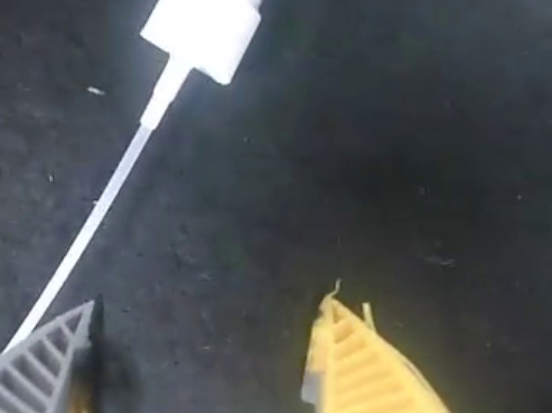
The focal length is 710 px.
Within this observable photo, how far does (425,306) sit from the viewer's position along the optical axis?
0.185m

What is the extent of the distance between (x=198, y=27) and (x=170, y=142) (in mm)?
38

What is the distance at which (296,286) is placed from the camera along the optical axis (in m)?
0.188

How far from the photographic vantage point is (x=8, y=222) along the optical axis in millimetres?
194

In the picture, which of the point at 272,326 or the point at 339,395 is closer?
the point at 339,395

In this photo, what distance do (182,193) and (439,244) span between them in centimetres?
6.6

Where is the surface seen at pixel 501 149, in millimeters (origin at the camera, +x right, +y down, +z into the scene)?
(53, -13, 180)

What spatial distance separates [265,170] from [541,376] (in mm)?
85

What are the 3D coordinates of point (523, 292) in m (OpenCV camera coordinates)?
(0.059, 0.021, 0.183)

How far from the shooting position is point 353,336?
0.125 meters

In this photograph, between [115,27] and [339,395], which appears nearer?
[339,395]

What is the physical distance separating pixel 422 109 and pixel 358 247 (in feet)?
0.123

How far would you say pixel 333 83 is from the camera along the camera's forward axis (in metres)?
0.181

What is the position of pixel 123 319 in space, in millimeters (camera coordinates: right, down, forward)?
(-42, 32, 193)

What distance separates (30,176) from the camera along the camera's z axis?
0.629 feet

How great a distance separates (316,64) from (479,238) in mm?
59

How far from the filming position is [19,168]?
0.192 m

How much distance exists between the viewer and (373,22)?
17.9 cm

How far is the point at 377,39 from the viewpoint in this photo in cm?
17.9

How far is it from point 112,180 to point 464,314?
0.097 m

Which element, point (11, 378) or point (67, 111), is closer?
point (11, 378)
